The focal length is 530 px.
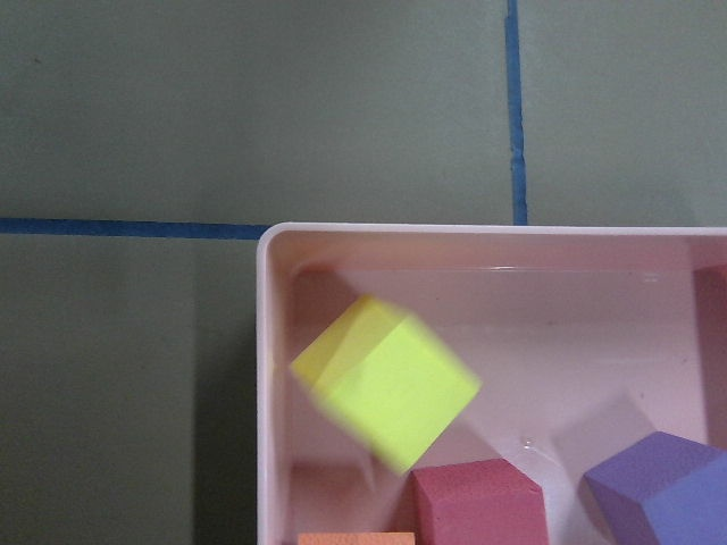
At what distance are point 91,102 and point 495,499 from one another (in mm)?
348

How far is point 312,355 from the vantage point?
1.009 ft

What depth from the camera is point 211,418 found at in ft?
1.092

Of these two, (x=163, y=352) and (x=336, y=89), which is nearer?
(x=163, y=352)

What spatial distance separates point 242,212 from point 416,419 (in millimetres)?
179

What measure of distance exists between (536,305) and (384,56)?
20.3 cm

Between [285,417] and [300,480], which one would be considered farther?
[300,480]

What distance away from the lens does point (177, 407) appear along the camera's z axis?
332mm

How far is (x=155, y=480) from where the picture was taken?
1.070ft

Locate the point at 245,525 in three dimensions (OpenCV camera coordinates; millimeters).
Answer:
(-73, 155, 328)

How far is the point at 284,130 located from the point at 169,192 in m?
0.086

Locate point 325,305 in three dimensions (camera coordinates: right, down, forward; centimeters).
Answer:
(-2.5, 2.0, 34.5)

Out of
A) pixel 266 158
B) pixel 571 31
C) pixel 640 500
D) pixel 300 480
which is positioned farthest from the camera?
pixel 571 31

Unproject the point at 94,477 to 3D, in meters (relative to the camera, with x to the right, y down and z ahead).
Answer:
(-0.165, 0.124, 0.324)

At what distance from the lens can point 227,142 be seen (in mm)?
353

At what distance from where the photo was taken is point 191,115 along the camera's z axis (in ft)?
1.157

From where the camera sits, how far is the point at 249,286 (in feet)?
1.128

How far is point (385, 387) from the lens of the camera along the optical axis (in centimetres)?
25.7

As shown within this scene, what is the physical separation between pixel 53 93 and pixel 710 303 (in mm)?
469

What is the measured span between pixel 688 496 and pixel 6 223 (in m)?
0.438

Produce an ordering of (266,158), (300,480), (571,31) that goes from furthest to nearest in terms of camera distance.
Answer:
(571,31)
(266,158)
(300,480)

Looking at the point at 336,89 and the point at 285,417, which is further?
the point at 336,89

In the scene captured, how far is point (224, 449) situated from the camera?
33.1 centimetres
